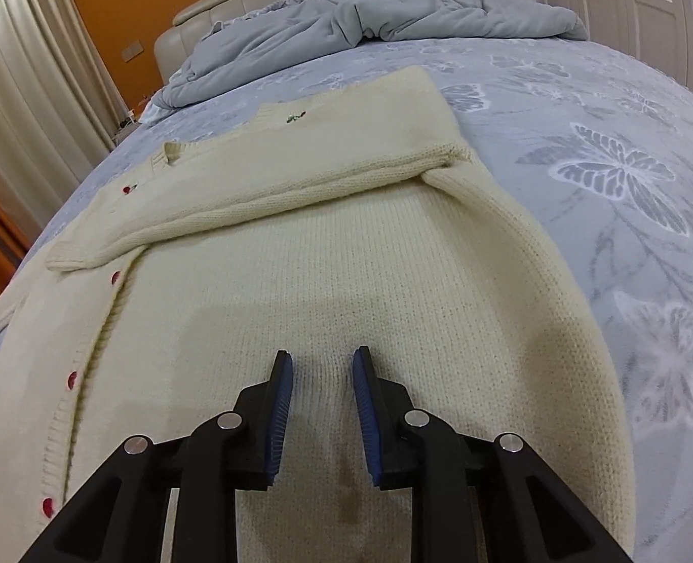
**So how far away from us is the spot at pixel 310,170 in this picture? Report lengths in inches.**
That's 7.2 in.

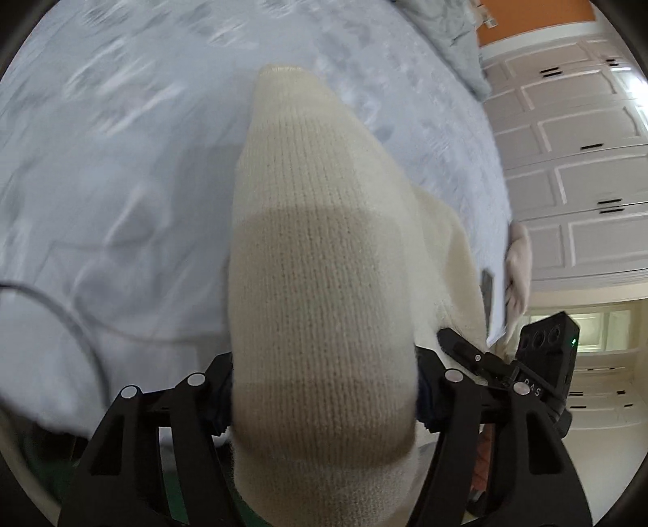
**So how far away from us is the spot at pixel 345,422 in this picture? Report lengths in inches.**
That's 2.5 in.

